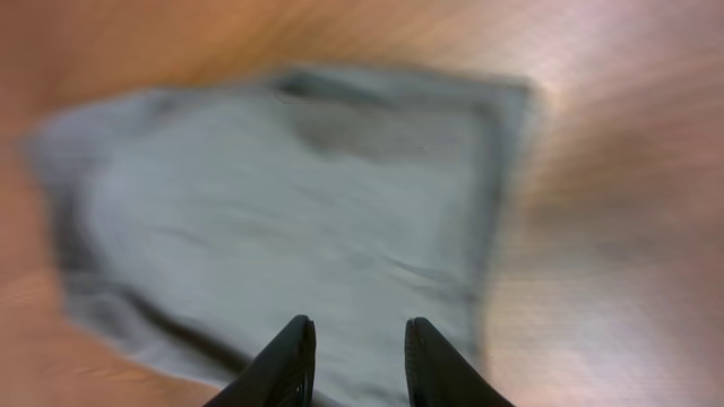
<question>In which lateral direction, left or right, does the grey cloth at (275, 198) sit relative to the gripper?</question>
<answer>left</answer>
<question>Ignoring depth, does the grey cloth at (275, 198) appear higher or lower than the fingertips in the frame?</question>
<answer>higher</answer>
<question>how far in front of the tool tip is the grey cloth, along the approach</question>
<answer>186 millimeters</answer>
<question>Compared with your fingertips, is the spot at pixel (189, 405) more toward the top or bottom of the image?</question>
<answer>bottom</answer>
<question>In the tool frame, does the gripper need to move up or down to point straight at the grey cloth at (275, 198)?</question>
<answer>down</answer>
